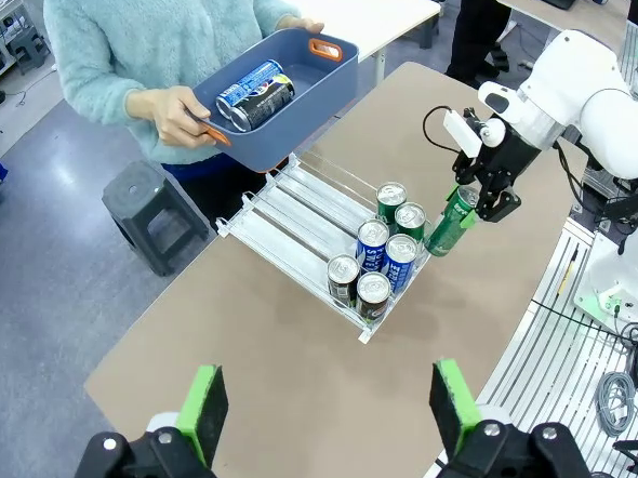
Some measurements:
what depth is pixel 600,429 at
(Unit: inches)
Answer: 25.5 inches
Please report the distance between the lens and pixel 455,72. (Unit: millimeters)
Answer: 2222 millimeters
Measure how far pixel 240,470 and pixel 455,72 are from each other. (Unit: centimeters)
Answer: 241.6 centimeters
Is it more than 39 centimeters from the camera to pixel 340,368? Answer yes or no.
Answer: Yes
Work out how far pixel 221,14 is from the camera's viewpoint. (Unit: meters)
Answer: 0.668 meters
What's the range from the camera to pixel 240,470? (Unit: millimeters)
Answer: 569 millimeters
